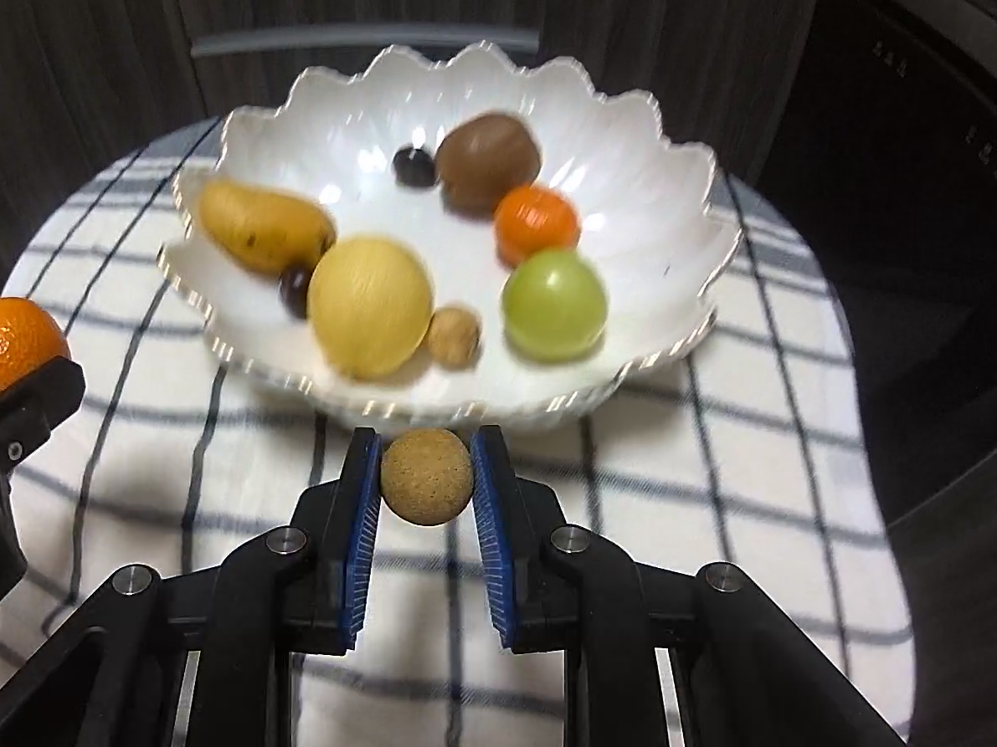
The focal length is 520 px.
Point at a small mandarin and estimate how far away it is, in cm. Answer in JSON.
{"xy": [537, 226], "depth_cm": 25.6}
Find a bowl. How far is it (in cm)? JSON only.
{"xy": [669, 167], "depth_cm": 26.3}
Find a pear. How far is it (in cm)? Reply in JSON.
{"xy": [263, 226], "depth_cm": 24.9}
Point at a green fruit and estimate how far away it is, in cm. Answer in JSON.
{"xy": [553, 303], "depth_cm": 21.3}
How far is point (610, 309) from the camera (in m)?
0.254
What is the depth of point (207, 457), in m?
0.221
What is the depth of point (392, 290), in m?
0.215
